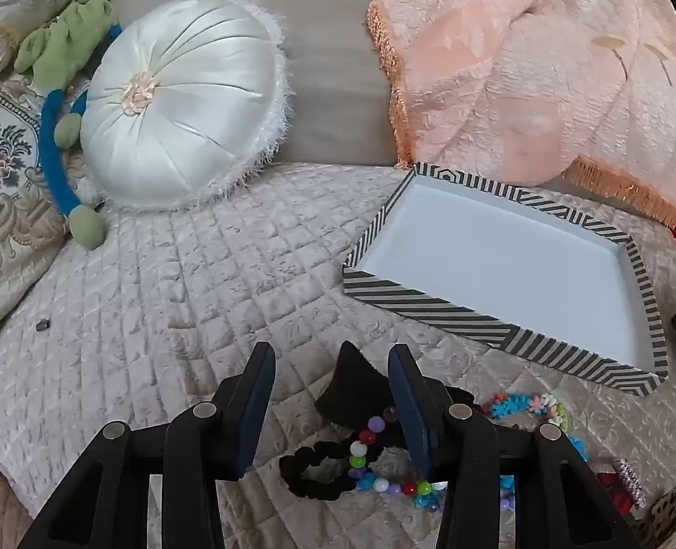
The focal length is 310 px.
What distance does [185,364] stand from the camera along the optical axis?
235mm

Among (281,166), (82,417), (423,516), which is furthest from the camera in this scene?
(281,166)

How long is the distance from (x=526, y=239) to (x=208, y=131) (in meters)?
0.425

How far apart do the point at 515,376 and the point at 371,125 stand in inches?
16.83

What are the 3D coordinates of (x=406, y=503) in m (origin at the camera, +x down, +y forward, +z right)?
(0.144, 0.156, 0.044)

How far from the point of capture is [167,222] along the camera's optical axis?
0.396m

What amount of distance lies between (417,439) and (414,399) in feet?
0.040

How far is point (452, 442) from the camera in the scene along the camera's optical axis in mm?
68

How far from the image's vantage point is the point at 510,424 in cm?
18.8

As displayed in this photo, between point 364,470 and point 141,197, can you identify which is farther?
point 141,197

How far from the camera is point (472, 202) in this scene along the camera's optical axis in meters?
0.375

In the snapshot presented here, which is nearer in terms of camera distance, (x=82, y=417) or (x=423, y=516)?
(x=423, y=516)

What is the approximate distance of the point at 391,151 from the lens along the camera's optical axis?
49.5 centimetres

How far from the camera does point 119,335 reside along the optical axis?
26.0 centimetres

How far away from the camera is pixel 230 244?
354 millimetres

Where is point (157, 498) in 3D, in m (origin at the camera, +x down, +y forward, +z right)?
(0.163, 0.158, -0.131)

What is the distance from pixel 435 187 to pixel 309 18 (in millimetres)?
343

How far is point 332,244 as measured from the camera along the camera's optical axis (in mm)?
349

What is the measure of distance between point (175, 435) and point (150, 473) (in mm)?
18

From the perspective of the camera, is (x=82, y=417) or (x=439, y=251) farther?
(x=439, y=251)

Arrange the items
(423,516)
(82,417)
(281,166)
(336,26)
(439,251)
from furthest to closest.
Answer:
(281,166)
(336,26)
(439,251)
(82,417)
(423,516)

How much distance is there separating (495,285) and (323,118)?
1.271 feet

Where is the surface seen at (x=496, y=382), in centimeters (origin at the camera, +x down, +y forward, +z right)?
(8.5, 21.7, 12.6)
